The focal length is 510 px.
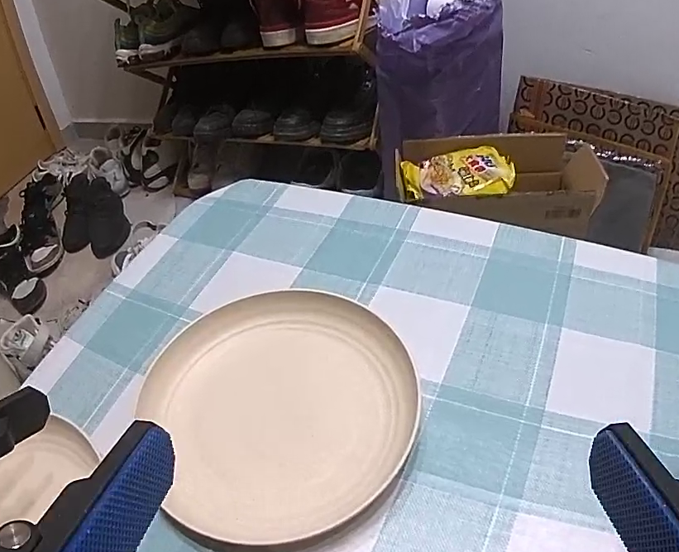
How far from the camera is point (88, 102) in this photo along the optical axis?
70.35 inches

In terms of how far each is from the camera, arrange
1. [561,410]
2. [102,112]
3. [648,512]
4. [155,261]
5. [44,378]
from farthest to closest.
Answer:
[102,112] > [155,261] > [44,378] > [561,410] > [648,512]

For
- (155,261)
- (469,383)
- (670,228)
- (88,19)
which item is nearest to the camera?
(469,383)

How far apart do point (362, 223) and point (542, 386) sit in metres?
0.23

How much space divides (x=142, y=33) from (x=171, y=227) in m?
0.76

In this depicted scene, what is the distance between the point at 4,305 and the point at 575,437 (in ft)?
4.59

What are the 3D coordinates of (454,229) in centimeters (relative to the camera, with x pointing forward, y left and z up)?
(45.6, -10.5, 4.3)

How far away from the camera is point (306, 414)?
0.34m

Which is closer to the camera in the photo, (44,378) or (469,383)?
(469,383)

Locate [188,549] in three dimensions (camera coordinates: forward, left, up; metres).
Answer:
(0.275, 0.097, -0.168)

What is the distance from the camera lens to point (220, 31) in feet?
3.22

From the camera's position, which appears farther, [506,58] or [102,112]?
[102,112]

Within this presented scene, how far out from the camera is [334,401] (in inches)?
13.46

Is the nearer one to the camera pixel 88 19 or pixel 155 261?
pixel 155 261

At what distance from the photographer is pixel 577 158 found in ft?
2.73

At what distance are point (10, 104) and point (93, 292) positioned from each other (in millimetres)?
1088

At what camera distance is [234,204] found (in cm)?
53.8

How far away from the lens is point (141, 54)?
41.09 inches

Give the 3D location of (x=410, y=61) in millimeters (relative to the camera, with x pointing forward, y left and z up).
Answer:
(767, -110, 347)

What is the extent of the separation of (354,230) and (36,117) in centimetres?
188.2

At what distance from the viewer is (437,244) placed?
17.49 inches

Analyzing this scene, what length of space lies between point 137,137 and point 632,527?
1.60 meters

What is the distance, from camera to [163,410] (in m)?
0.35
